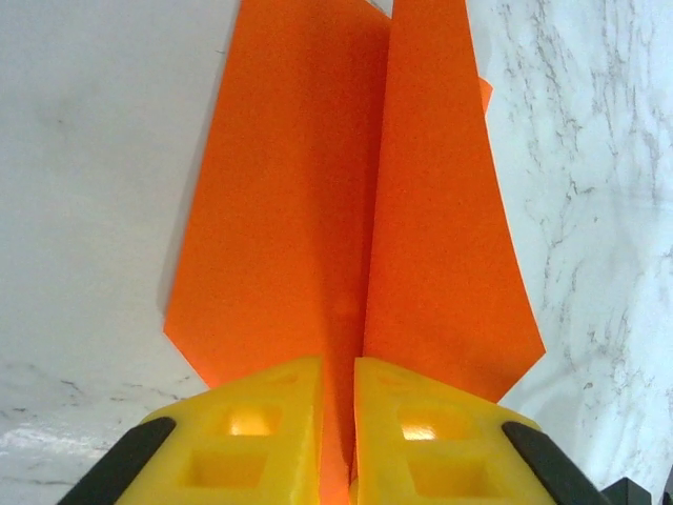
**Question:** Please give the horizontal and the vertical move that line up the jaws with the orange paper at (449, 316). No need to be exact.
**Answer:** 3 centimeters to the right / 1 centimeter up.

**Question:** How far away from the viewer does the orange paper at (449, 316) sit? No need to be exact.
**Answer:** About 10 centimeters.

